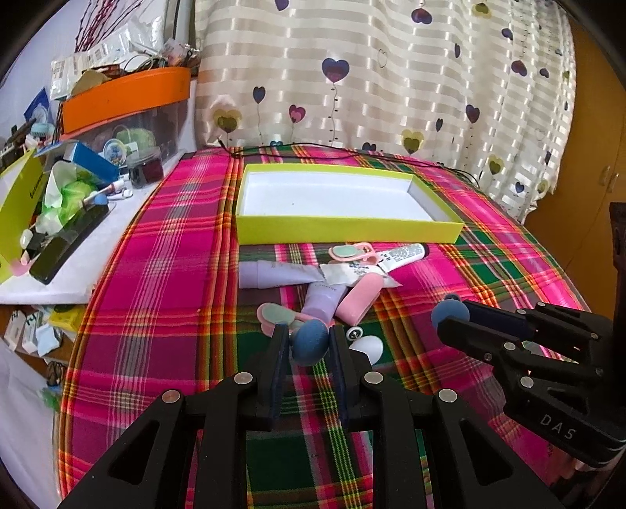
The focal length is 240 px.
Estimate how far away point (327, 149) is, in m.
0.533
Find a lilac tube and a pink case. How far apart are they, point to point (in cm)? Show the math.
Lilac tube: pixel (273, 275), depth ≈ 19.4 cm
Pink case: pixel (360, 299), depth ≈ 17.9 cm
Offset in the image plane ≈ 7.0 cm
Depth offset = 19.4 - 17.9 = 1.5 cm
Straight-line distance = √(offset in the image plane² + depth offset²) = √(7.0² + 1.5²) = 7.2 cm
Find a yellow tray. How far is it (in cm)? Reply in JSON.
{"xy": [348, 231], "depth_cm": 25.4}
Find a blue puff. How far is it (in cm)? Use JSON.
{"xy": [309, 340], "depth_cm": 11.6}
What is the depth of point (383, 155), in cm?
56.2
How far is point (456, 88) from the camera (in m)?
0.477
